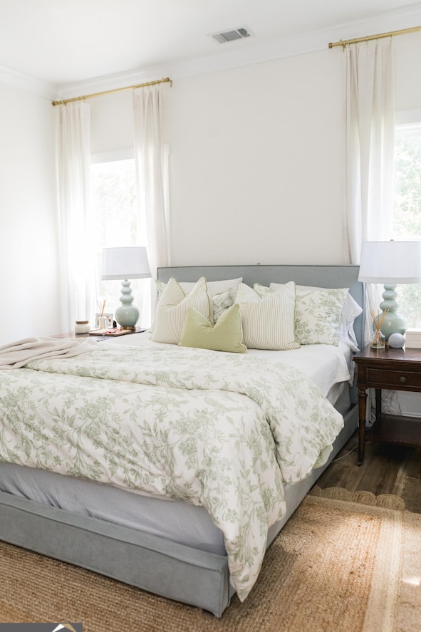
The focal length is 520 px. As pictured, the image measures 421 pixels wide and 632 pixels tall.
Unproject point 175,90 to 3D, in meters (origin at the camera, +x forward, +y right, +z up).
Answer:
(4.46, -0.30, 1.92)

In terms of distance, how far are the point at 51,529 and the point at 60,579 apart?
0.63 ft

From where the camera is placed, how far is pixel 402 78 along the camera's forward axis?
3.60 meters

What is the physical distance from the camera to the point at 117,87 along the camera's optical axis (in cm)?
470

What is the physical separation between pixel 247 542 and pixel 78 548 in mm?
745

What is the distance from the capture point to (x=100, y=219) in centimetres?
504

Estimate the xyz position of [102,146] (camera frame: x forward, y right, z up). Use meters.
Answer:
(4.88, -1.00, 1.58)

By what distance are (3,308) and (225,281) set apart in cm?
197

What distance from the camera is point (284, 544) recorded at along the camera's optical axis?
2.32 metres

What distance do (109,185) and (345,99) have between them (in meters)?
2.29

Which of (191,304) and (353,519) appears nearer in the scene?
(353,519)

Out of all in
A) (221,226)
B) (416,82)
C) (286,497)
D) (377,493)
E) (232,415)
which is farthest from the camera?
(221,226)

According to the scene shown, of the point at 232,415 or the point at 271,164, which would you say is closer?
the point at 232,415

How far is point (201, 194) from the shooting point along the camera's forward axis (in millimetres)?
4431

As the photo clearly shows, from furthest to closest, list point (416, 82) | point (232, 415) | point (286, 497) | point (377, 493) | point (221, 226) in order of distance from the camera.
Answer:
1. point (221, 226)
2. point (416, 82)
3. point (377, 493)
4. point (286, 497)
5. point (232, 415)

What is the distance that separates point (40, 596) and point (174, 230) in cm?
318

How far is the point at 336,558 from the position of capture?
221 centimetres

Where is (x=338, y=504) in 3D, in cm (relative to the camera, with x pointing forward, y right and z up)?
(268, 65, -96)

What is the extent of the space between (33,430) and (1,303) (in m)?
2.56

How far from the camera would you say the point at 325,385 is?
2.92m

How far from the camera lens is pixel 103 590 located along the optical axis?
79.2 inches

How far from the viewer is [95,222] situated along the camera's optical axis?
5.00m
